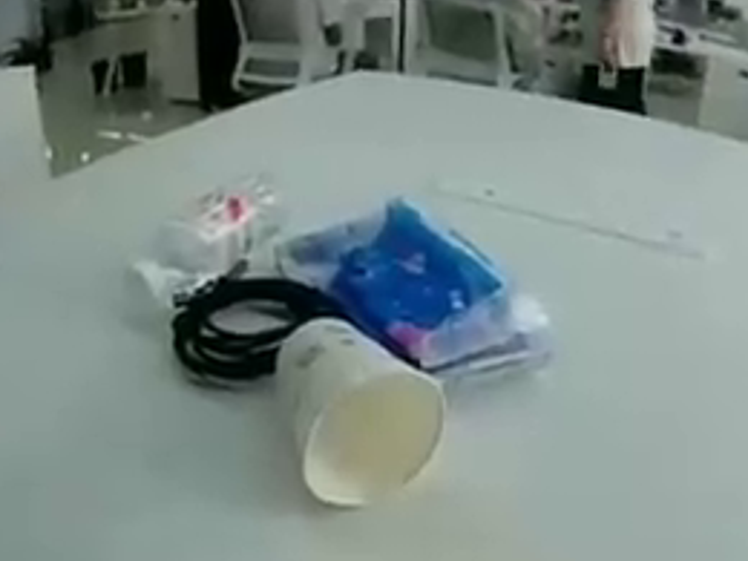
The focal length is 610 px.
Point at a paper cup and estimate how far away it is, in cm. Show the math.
Position in the image: (366, 412)
Edges: (292, 426), (439, 386)
Size in the image = √((439 − 292)² + (426 − 386)²) = 152 px
Actual size ≈ 6.9 cm
Depth = focal length × actual size / size in the image = 610 × 6.9 / 152 = 27.7 cm
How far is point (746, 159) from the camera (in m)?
0.86
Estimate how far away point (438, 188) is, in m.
0.64
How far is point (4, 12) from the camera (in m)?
4.02
